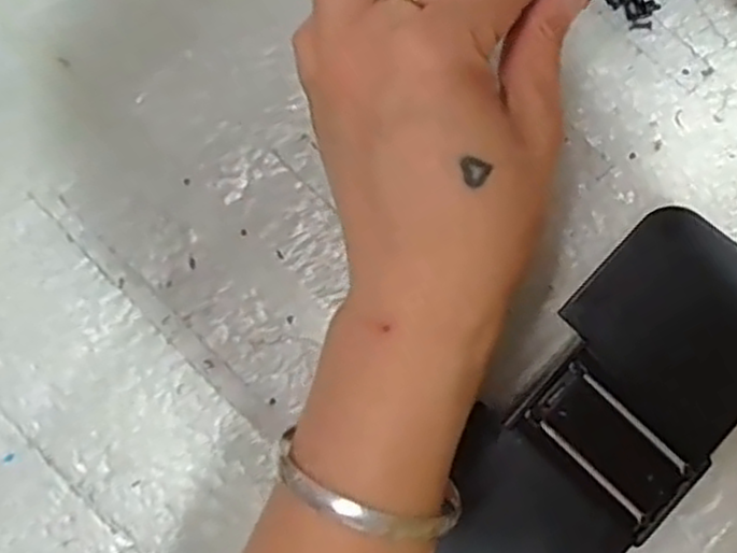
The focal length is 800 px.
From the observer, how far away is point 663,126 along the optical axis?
0.947 feet

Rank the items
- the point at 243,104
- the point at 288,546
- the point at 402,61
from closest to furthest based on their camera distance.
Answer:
1. the point at 402,61
2. the point at 288,546
3. the point at 243,104

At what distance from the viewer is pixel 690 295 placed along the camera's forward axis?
0.868ft

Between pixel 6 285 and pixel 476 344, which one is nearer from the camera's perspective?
pixel 476 344

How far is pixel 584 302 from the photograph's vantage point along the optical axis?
0.888ft

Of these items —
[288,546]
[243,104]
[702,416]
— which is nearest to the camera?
[288,546]

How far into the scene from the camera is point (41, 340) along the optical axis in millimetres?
334

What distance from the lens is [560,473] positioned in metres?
0.269

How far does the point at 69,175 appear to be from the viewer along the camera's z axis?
33.8 centimetres

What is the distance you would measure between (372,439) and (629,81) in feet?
0.563

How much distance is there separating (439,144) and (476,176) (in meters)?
0.013

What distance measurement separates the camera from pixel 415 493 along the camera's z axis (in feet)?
0.722

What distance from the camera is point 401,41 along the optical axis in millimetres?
202

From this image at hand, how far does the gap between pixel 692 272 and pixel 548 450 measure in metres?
0.079

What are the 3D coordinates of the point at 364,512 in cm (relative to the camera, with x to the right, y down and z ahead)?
(0.1, 6.2, 22.1)

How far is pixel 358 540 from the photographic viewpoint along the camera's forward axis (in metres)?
0.218

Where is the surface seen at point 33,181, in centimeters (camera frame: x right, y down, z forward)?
(-12.7, -3.9, 34.1)

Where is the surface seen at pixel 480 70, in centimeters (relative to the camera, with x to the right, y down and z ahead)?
(3.0, -5.4, 20.4)

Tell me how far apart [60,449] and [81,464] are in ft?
0.033

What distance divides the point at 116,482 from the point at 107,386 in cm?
3.5

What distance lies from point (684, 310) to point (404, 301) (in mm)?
110

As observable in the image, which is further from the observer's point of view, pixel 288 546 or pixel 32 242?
pixel 32 242

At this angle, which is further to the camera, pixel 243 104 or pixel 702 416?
pixel 243 104
